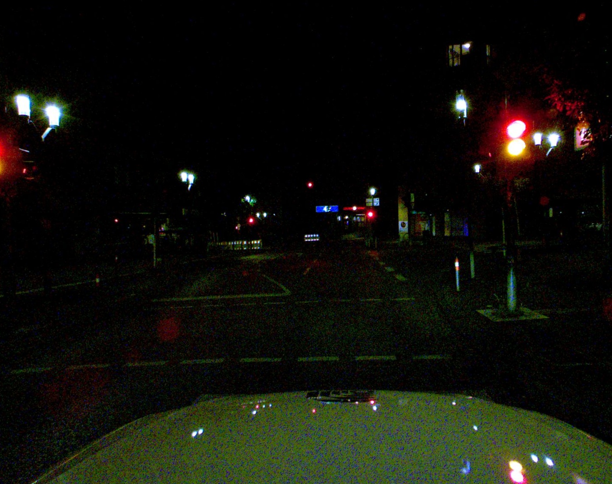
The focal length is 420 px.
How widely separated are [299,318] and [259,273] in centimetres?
953

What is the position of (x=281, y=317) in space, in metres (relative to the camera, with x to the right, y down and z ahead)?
(-0.42, 1.34, 7.66)

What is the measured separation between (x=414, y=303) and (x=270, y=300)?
10.8 ft

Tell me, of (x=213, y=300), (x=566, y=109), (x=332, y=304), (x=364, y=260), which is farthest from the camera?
(x=364, y=260)

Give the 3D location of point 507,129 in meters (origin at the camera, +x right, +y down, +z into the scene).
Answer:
(3.23, -1.77, 6.45)

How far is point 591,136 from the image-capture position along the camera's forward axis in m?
4.62

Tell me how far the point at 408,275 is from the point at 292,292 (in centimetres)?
459

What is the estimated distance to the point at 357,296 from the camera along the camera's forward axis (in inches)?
382

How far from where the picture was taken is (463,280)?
11.2 meters

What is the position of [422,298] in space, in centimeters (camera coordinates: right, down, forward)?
(253, 122, 894)

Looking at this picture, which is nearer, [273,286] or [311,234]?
[273,286]

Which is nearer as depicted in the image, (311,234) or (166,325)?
(166,325)

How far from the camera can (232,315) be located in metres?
8.02

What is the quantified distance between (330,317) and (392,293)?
9.41 ft

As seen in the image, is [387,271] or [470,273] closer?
[470,273]

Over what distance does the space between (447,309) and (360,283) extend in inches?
183

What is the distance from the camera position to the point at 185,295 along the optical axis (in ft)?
37.6

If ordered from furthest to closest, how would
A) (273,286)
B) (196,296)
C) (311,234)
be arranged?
(311,234) > (273,286) > (196,296)

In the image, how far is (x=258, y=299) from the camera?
9.92m

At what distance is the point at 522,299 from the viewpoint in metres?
7.92

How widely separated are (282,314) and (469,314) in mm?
3364

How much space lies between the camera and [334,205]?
62315 millimetres

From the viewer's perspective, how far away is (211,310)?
8.66 m
